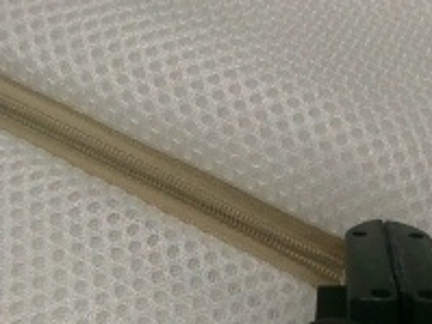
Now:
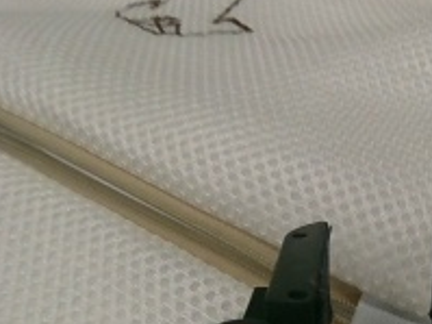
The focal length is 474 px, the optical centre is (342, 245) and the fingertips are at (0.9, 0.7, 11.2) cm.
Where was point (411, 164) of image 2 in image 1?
[402, 91]
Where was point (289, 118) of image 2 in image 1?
[286, 34]
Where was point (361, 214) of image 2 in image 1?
[346, 153]
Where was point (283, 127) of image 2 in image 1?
[280, 47]
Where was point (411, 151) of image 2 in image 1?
[406, 77]
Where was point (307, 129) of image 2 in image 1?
[308, 49]
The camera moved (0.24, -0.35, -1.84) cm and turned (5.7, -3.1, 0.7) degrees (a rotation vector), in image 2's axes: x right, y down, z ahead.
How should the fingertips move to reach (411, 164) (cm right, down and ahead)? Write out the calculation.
Match in image 1: (402, 91)
Lens distortion: small
Corrected for the turn = (402, 91) rotated by (-5.7, 3.1, -0.7) degrees = (425, 140)
Shift in y = 140 - 164 = -24 px
Pixels from centre = 140 - 245 = -105 px
Depth = (focal length * move down - pixels from centre * move ahead) / shift = (474 * (-0.35) - (-105) * (-1.84)) / (-24) = (-165.9 - 193.2) / (-24) = -359.1 / (-24) = 15.0 cm
Right of the camera = (x - centre x) * depth / focal length = (411 - 342) * 15.0 / 474 = 2.2 cm
Down from the camera = (y - centre y) * depth / focal length = (164 - 245) * 15.0 / 474 = -2.6 cm
Offset = (right, down, depth) - fingertips = (2.2, -2.6, 15.0) - (0.9, 0.7, 11.2) = (1.3, -3.3, 3.8) cm
Between the fingers? no
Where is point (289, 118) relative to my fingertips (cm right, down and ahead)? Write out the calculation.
Match in image 1: (286, 34)
Lens distortion: small
Corrected for the turn = (286, 34) rotated by (-5.7, 3.1, -0.7) degrees = (311, 90)
Shift in y = 90 - 118 = -28 px
Pixels from centre = 90 - 245 = -155 px
Depth = (focal length * move down - pixels from centre * move ahead) / shift = (474 * (-0.35) - (-155) * (-1.84)) / (-28) = (-165.9 - 285.2) / (-28) = -451.1 / (-28) = 16.1 cm
Right of the camera = (x - centre x) * depth / focal length = (289 - 342) * 16.1 / 474 = -1.8 cm
Down from the camera = (y - centre y) * depth / focal length = (118 - 245) * 16.1 / 474 = -4.3 cm
Offset = (right, down, depth) - fingertips = (-1.8, -4.3, 16.1) - (0.9, 0.7, 11.2) = (-2.7, -5.0, 4.9) cm
Between the fingers? no
